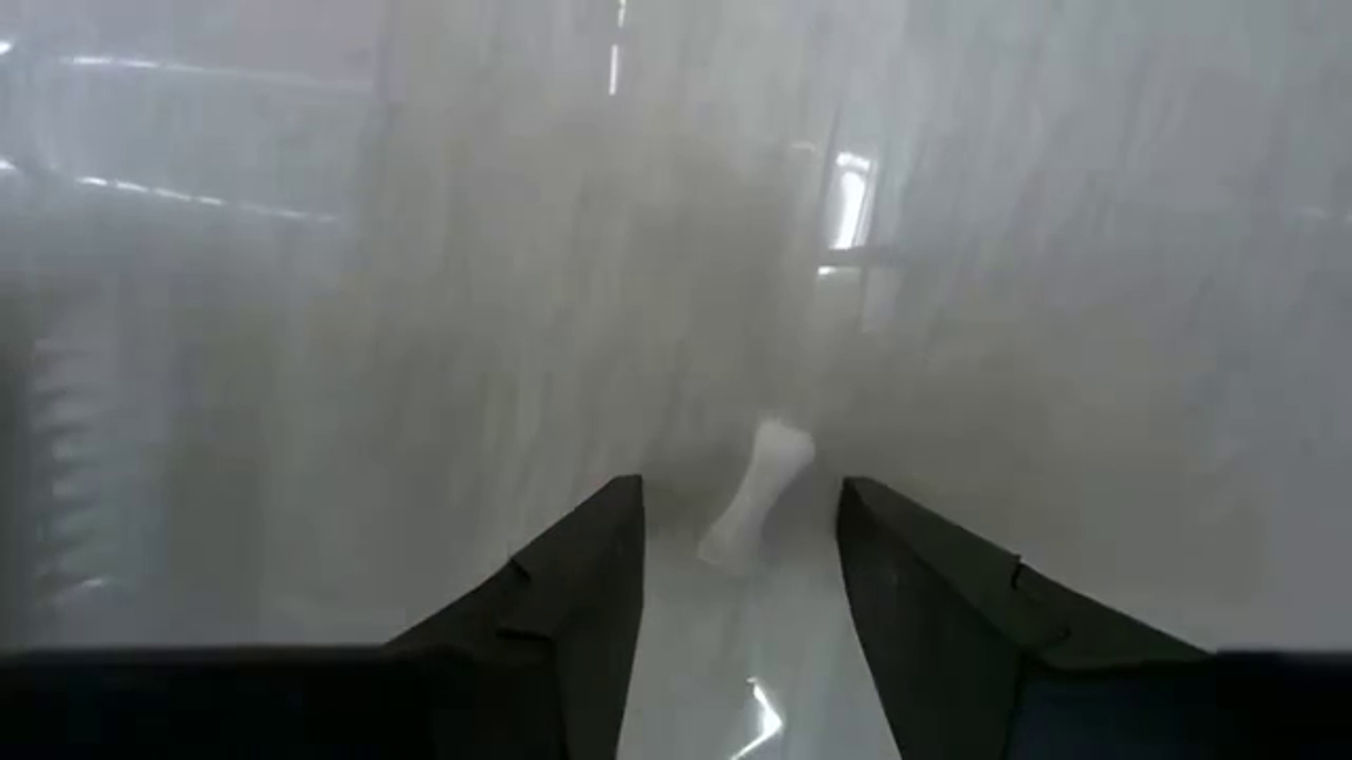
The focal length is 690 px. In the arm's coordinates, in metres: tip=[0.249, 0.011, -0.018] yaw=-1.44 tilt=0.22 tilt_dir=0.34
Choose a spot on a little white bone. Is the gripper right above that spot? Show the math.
Little white bone: pixel (759, 490)
Where the gripper would land: (745, 505)
Error right in the image ≈ 0.002 m
Error up in the image ≈ 0.006 m
Image right, in the arm's axes = (cos(yaw), sin(yaw)) = (cos(-1.44), sin(-1.44)) = (0.130, -0.991)
Image up, in the arm's axes = (-sin(yaw), cos(yaw)) = (0.991, 0.130)
Move = error right × image right + error up × image up = 0.002 × (0.130, -0.991) + 0.006 × (0.991, 0.130) = (0.006, -0.001) m
New position = tip + move = (0.249, 0.011) + (0.006, -0.001) = (0.255, 0.010) m
Distance to move = √(0.006² + (-0.001)²) = 0.006 m
Lined up (within 0.02 m)? 0.006 < 0.02, so yes
